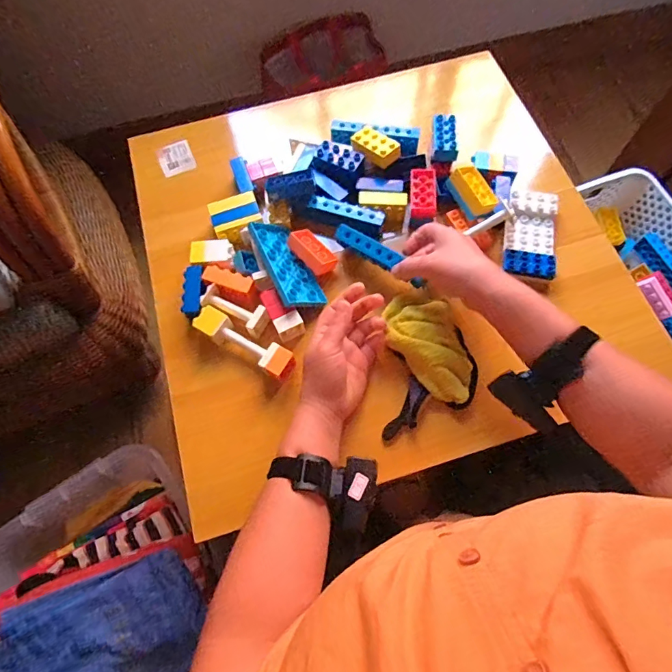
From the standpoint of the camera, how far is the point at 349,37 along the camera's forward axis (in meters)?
1.097

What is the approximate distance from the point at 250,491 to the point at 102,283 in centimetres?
49.6

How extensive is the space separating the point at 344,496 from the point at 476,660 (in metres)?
0.239

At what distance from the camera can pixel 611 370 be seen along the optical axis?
39.1 cm

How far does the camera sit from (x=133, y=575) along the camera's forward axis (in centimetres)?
59.0

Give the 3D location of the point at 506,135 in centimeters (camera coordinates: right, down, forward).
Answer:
(53.1, -62.1, 138.4)

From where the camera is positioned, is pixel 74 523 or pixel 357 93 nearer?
pixel 74 523

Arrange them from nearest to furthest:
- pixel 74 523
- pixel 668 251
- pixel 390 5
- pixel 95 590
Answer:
pixel 95 590 < pixel 668 251 < pixel 74 523 < pixel 390 5

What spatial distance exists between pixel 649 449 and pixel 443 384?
195mm

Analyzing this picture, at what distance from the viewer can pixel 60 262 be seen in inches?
26.40

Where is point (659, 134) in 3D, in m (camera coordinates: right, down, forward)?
(0.639, -0.398, 0.878)

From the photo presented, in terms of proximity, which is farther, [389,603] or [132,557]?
[132,557]

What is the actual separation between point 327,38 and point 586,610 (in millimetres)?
1240

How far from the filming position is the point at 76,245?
0.786 metres

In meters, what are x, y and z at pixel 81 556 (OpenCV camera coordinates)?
(-0.385, 0.334, 0.671)

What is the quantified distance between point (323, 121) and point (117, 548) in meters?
1.421

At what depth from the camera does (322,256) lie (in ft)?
1.873

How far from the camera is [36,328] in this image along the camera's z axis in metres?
0.708

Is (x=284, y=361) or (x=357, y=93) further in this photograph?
(x=357, y=93)

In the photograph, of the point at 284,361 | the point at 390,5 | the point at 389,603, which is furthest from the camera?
the point at 390,5

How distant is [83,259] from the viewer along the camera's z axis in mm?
782

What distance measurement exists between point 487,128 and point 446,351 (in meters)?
1.183

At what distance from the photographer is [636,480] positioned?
38.6 cm
